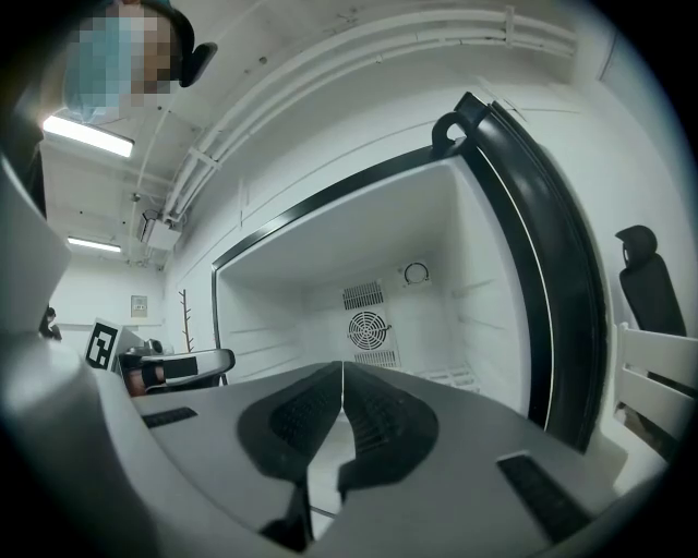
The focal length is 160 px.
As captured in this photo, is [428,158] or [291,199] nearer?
[428,158]

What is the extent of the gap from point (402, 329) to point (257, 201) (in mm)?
1575

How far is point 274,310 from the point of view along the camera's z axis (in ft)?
1.12

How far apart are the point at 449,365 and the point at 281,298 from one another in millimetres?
373

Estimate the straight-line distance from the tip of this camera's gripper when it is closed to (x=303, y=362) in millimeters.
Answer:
319

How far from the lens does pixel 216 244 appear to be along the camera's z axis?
1.58 m

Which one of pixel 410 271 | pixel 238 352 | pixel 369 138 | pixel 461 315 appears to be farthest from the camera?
pixel 369 138

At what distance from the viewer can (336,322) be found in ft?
1.21

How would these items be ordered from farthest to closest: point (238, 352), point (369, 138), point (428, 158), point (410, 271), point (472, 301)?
point (369, 138) → point (410, 271) → point (238, 352) → point (472, 301) → point (428, 158)

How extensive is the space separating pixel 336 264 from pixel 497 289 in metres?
0.25

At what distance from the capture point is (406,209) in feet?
0.56

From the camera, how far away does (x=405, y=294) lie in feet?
1.02

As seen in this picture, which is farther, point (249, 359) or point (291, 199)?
point (291, 199)

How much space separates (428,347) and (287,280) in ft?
1.04

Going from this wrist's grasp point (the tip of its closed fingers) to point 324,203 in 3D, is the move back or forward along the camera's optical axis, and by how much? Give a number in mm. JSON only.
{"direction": "forward", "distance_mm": 52}

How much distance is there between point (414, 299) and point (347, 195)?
9.29 inches

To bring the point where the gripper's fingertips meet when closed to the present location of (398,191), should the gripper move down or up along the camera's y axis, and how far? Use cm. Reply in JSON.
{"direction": "up", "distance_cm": 13.8}

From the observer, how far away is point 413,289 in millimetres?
306

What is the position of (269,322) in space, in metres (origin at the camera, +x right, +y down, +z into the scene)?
(-0.157, 0.089, 0.321)

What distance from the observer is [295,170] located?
1.15 metres

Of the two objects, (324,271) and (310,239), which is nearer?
(310,239)

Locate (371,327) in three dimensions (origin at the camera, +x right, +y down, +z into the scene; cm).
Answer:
(5.3, 9.7, 32.4)

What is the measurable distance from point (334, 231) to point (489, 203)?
6.32 inches

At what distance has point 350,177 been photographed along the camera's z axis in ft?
0.49

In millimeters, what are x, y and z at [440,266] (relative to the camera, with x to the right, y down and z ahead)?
(176, -24, 281)

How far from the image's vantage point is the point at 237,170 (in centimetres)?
159.0

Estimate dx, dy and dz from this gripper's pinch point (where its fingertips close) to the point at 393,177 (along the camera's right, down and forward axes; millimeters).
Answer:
(50, -146, 25)
